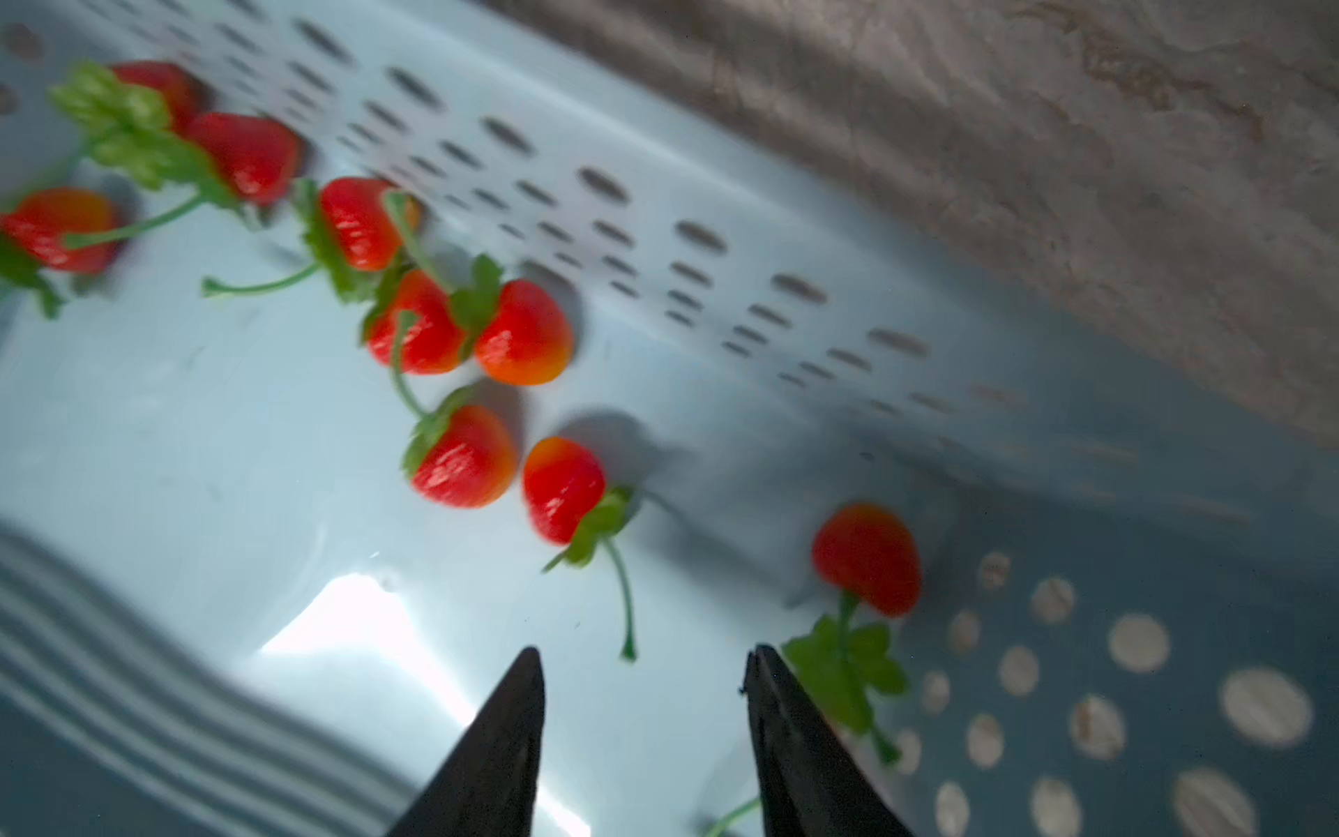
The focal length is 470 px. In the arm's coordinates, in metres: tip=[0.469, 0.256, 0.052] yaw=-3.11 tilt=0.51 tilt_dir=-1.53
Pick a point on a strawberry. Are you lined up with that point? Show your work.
Strawberry: at (867, 559)
Going straight down, the gripper lands at: (655, 610)
Gap right in the image ≈ 0.055 m
Gap up in the image ≈ 0.016 m
Image right, in the arm's axes = (cos(yaw), sin(yaw)) = (cos(-3.11), sin(-3.11)) = (-1.000, -0.032)
Image up, in the arm's axes = (-sin(yaw), cos(yaw)) = (0.032, -1.000)
Move = gap right × image right + gap up × image up = 0.055 × (-1.000, -0.032) + 0.016 × (0.032, -1.000) = (-0.054, -0.018) m
New position = tip + move = (0.469, 0.256) + (-0.054, -0.018) = (0.415, 0.238) m
Length of the move = √((-0.054)² + (-0.018)²) = 0.057 m
Lined up (within 0.02 m)? 0.057 ≥ 0.02, so no
